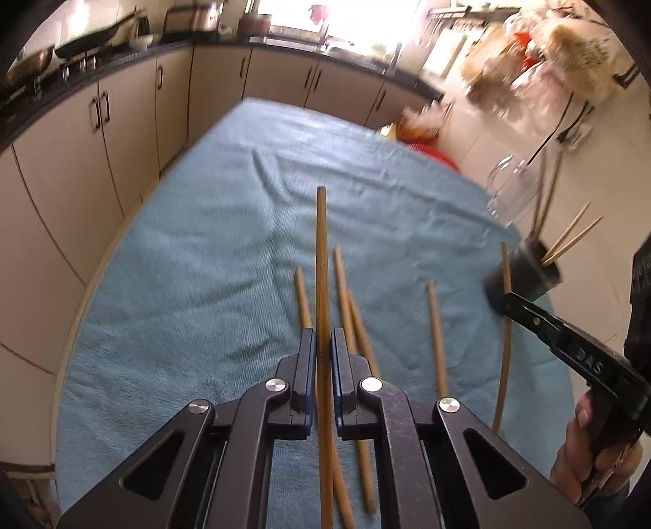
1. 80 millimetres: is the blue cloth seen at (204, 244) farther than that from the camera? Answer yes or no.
Yes.
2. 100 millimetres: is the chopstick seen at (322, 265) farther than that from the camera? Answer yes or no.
Yes.
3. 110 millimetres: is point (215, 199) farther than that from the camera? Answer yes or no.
Yes.
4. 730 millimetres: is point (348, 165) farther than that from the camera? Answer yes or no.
No.
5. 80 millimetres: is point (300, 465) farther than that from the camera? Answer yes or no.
Yes.
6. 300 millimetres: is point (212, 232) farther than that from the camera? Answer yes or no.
No.
